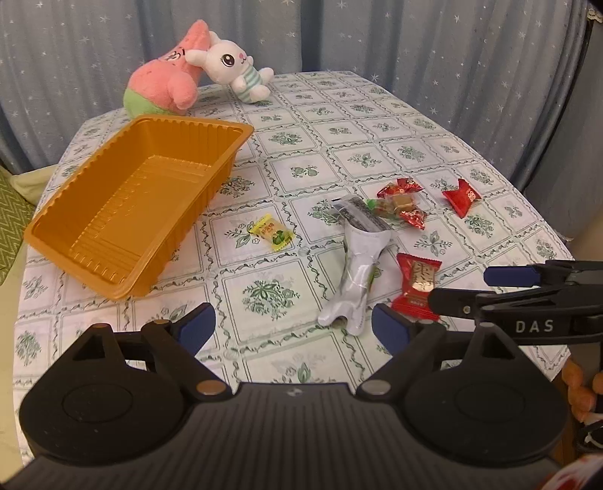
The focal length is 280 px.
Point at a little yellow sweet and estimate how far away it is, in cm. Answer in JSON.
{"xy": [272, 232], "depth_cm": 30.7}
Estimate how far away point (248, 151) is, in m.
0.42
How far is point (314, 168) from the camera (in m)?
0.40
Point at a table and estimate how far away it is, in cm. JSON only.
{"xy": [377, 124], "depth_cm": 49.4}
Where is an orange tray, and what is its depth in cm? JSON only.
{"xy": [124, 211], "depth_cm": 33.3}
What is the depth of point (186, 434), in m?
0.04
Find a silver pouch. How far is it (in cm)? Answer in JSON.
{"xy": [354, 275], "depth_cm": 25.1}
